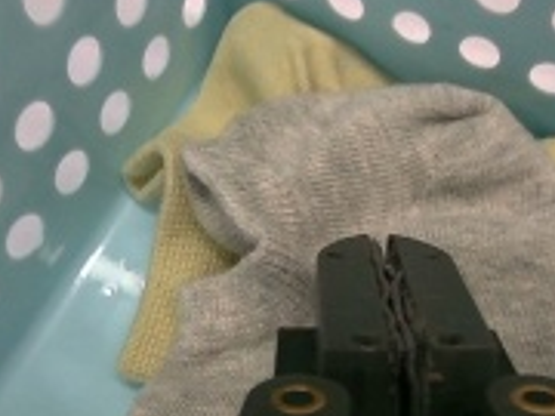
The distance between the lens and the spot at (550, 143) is thirteen centimetres.
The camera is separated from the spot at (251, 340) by ten centimetres.
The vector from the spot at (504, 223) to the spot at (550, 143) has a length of four centimetres.
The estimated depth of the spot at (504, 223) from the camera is ten centimetres.
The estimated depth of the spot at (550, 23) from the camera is twelve centimetres.
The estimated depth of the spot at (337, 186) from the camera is ten centimetres.
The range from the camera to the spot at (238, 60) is fifteen centimetres.
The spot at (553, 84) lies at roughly thirteen centimetres from the camera.
